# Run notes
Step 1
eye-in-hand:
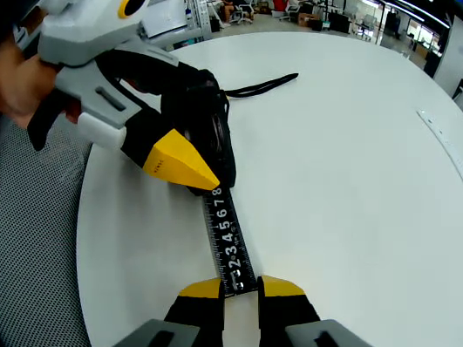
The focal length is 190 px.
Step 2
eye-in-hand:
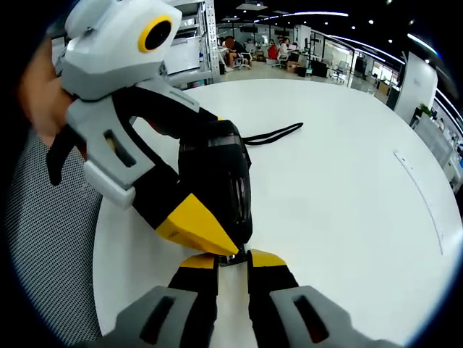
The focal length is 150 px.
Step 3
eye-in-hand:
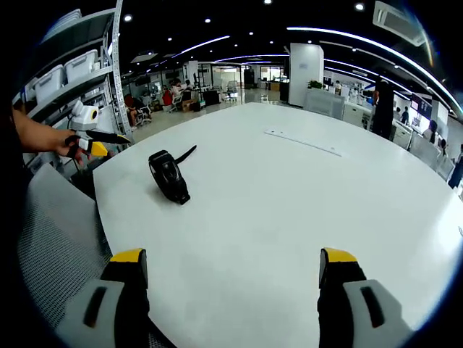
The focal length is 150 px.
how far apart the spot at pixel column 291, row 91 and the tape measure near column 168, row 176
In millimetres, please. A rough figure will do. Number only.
5686

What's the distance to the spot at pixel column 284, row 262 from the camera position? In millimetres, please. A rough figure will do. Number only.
181

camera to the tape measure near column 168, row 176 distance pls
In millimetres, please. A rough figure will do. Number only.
262

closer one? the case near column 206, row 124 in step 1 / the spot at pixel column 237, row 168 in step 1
case near column 206, row 124 in step 1

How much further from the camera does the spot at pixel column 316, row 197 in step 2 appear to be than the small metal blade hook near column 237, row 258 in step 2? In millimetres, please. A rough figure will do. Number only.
41

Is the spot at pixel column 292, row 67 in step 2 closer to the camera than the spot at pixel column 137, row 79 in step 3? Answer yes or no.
Yes.

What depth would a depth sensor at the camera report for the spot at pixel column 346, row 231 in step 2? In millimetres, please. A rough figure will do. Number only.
124

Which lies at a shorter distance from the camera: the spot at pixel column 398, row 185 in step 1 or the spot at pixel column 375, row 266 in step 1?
spot at pixel column 375, row 266 in step 1

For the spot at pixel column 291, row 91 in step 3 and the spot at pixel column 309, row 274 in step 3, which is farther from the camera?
spot at pixel column 291, row 91 in step 3

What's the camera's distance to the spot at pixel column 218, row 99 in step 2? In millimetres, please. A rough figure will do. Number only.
337

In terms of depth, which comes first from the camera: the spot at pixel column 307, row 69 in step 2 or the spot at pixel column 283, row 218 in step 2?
spot at pixel column 283, row 218 in step 2

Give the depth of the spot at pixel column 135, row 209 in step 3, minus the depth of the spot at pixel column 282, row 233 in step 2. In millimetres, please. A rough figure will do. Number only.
137

